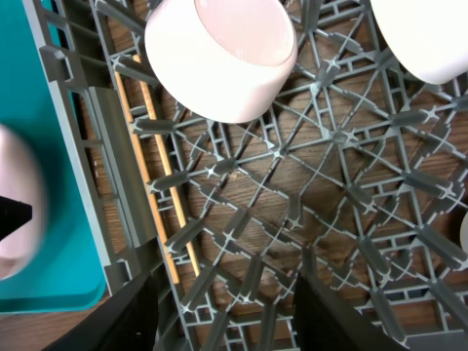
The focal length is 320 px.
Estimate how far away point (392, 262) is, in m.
0.302
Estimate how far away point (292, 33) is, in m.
0.238
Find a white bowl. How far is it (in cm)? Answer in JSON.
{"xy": [222, 42], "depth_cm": 20.5}
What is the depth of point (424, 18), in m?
0.196
